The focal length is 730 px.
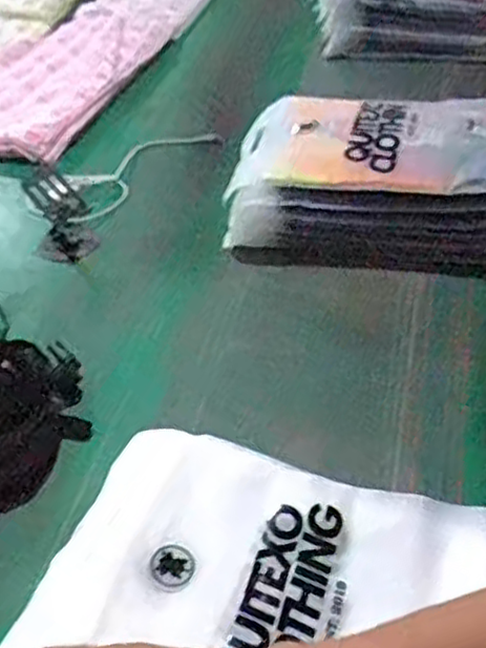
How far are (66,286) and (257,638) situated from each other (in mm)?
536

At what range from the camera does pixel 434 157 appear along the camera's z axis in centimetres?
88.5

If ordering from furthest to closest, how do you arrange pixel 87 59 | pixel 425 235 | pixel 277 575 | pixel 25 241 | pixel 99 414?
pixel 87 59 → pixel 25 241 → pixel 425 235 → pixel 99 414 → pixel 277 575

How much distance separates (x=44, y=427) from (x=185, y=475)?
0.632 feet

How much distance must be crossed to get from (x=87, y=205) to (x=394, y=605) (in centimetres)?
69.8

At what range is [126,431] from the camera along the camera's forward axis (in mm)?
808

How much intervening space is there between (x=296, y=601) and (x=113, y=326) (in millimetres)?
411

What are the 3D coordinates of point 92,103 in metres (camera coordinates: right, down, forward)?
(-0.254, -0.372, 1.296)

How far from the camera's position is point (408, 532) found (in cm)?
62.3

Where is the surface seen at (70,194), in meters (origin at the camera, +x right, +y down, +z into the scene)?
(-0.235, -0.175, 1.036)

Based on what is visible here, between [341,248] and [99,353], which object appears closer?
[99,353]

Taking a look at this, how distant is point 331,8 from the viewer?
4.354 feet

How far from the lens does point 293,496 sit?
2.157 ft

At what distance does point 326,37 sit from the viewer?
1392 mm

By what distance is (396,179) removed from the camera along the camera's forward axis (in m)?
0.890

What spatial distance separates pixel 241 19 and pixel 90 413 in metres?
0.754

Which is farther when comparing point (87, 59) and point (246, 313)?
point (87, 59)

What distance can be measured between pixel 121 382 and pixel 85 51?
0.777 meters

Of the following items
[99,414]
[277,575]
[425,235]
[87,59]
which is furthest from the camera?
[87,59]

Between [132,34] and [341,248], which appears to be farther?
[132,34]

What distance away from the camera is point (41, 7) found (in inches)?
64.36

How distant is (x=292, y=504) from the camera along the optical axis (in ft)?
2.147

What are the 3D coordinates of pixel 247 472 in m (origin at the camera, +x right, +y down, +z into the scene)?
(0.004, 0.138, 0.674)
